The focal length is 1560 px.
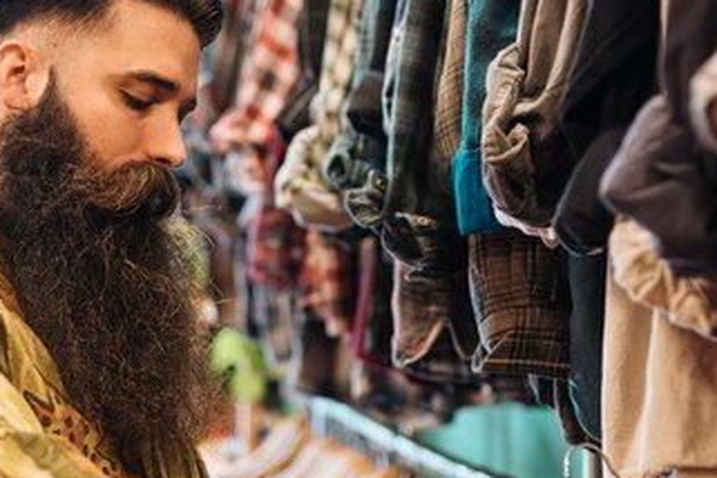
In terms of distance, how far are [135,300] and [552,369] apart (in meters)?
0.46

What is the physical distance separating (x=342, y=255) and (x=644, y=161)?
167cm

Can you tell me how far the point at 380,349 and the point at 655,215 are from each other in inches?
51.8

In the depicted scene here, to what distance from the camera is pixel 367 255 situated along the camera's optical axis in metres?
2.38

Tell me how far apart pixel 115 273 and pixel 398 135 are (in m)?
0.35

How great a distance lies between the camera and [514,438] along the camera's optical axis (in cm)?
368

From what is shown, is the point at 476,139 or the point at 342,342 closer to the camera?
the point at 476,139

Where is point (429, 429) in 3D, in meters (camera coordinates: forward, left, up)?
(4.39, -0.20, -0.54)

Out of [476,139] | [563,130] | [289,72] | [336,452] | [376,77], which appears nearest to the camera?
[563,130]

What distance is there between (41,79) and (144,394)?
0.35 m

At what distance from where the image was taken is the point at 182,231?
1.84 m

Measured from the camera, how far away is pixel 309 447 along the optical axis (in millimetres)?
3753

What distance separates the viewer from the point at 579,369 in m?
1.45

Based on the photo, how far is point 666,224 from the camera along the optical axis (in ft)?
3.45

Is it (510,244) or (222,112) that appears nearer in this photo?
(510,244)

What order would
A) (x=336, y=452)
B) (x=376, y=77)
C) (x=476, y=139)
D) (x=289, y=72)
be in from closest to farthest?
1. (x=476, y=139)
2. (x=376, y=77)
3. (x=289, y=72)
4. (x=336, y=452)

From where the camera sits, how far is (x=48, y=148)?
1.63 metres

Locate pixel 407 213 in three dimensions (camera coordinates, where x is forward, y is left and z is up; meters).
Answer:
(1.73, -0.05, 0.03)

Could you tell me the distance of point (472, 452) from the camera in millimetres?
4024

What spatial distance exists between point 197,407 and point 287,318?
1.84 m

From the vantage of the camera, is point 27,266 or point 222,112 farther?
point 222,112

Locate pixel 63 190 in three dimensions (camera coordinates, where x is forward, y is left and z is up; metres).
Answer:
(1.63, 0.31, 0.05)

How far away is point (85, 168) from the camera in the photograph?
64.9 inches
